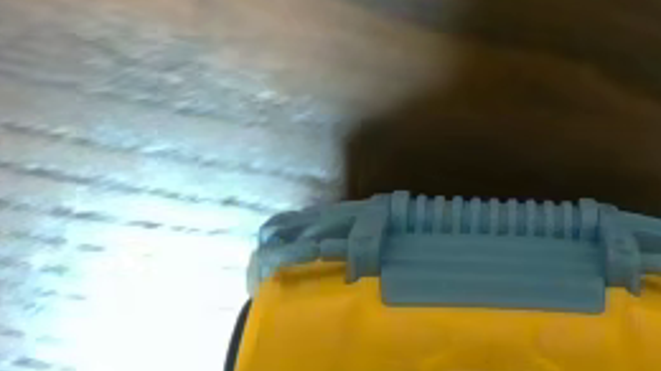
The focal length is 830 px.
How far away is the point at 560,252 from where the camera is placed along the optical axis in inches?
3.41

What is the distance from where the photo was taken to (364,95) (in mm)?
115

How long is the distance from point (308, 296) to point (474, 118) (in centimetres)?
3.9

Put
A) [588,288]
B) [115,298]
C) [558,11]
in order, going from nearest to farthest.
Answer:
[588,288], [558,11], [115,298]

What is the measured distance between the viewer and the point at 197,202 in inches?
4.87

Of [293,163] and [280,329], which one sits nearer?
[280,329]

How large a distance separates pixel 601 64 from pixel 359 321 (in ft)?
0.168

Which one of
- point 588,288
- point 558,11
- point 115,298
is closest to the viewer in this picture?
point 588,288

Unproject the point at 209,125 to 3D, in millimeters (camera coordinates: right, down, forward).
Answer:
(-16, -8, 120)

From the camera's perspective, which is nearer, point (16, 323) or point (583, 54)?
point (583, 54)

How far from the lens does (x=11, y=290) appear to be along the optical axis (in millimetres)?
133

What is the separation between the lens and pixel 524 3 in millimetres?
108

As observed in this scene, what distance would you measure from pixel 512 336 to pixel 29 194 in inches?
3.10

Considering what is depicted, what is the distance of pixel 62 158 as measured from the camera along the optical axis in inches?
4.94

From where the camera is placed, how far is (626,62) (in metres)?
0.107

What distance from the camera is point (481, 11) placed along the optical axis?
4.31 inches

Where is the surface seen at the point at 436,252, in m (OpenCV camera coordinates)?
(0.012, 0.007, 0.089)

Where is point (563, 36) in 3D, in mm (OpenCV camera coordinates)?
(31, -20, 108)

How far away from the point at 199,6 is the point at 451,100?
3.6cm

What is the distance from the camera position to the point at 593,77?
0.357 ft

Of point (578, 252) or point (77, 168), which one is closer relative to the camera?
point (578, 252)

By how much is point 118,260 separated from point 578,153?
69mm
